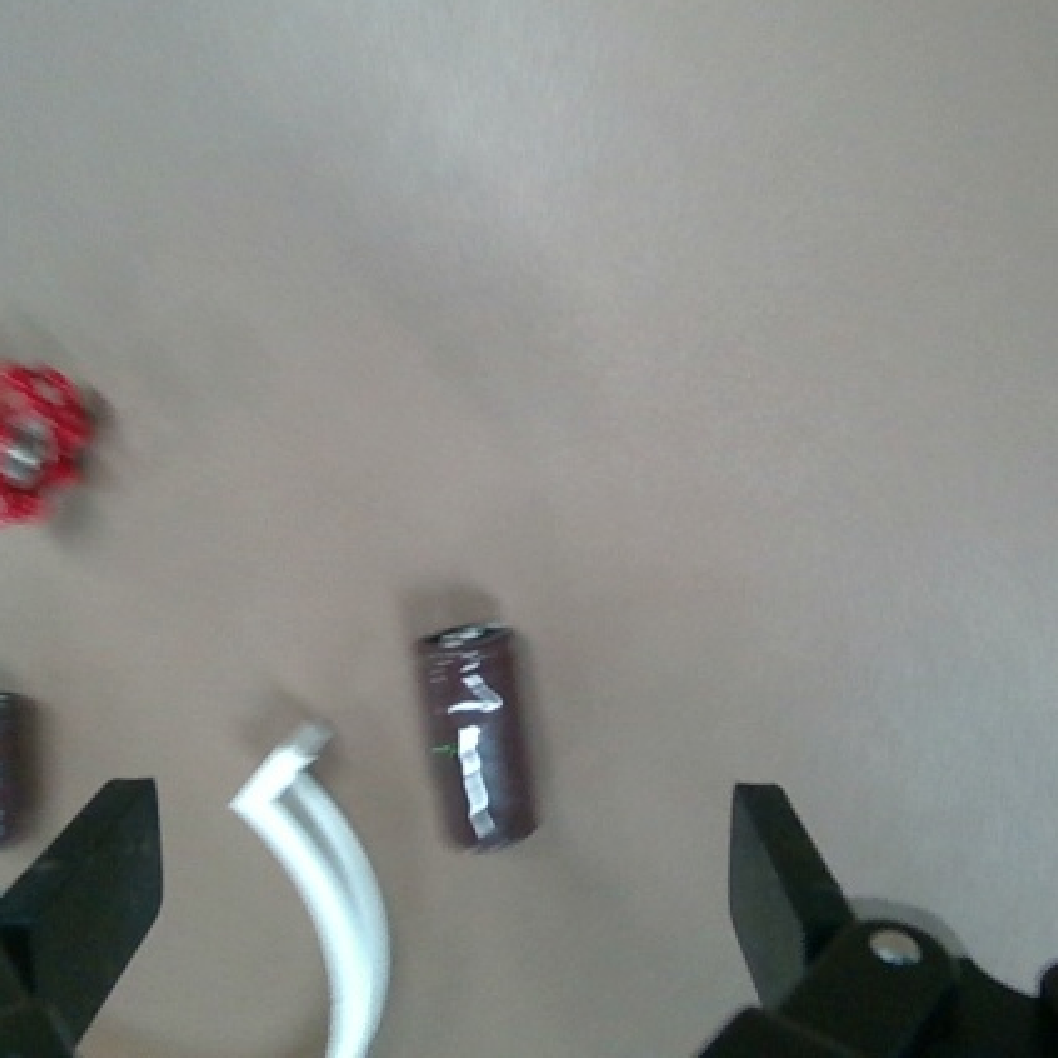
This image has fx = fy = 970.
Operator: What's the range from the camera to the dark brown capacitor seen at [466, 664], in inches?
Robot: Approximately 11.1 inches.
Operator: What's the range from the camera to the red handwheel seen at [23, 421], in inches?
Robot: Approximately 11.1 inches.
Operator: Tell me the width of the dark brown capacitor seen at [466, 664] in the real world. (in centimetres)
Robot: Approximately 2.8 centimetres.
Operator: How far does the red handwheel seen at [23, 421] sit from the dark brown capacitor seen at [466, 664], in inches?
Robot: Approximately 5.8 inches.
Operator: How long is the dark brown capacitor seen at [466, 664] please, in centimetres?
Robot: Approximately 6.5 centimetres.
